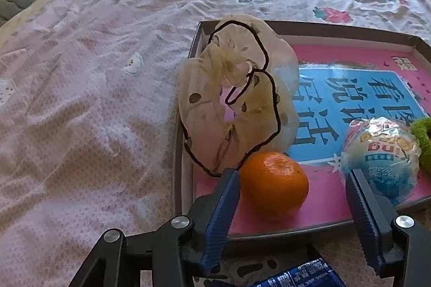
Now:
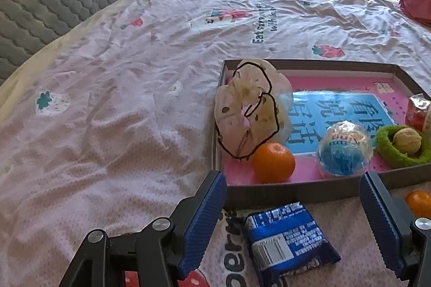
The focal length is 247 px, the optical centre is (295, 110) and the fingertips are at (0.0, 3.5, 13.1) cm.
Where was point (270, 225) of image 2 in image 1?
out of view
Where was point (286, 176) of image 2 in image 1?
[295, 208]
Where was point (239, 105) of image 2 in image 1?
[216, 87]
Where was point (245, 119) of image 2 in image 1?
[226, 109]
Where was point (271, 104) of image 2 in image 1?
[267, 87]
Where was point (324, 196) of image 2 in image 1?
[353, 236]
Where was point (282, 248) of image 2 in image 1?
out of view
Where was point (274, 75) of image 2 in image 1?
[272, 40]
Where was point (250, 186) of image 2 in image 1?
[240, 232]
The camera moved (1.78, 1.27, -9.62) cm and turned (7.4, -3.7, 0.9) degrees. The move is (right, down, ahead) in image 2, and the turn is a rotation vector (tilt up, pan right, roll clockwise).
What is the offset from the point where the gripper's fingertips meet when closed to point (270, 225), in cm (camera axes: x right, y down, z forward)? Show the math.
Match in image 1: out of view, so can't triangulate
Estimated depth ~ 17.3 cm
Right of the camera ~ -1.9 cm
Down from the camera ~ 8.8 cm
Offset = (right, down, depth) - fingertips = (-1.9, 8.8, 17.3) - (0.0, 3.5, 13.1) = (-1.9, 5.3, 4.2) cm
Is that point where the fingertips would close? no
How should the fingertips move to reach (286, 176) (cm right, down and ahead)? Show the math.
Match in image 1: (295, 208)
Lens distortion: small
With the camera's turn undone = (295, 208) rotated by (-7.4, 3.7, -0.9) degrees = (313, 247)
Disparity in y = 247 - 176 = 71 px
Pixels from centre = 247 - 110 = 137 px
Depth = (focal length * move down - pixels from centre * move ahead) / disparity = (247 * 1.27 - 137 * (-9.62)) / 71 = (313.69 - (-1317.94)) / 71 = 1631.63 / 71 = 23.0 cm
Right of the camera ~ -0.9 cm
Down from the camera ~ 6.3 cm
Offset = (right, down, depth) - fingertips = (-0.9, 6.3, 23.0) - (0.0, 3.5, 13.1) = (-0.9, 2.8, 9.9) cm
Is that point where the fingertips would close? no
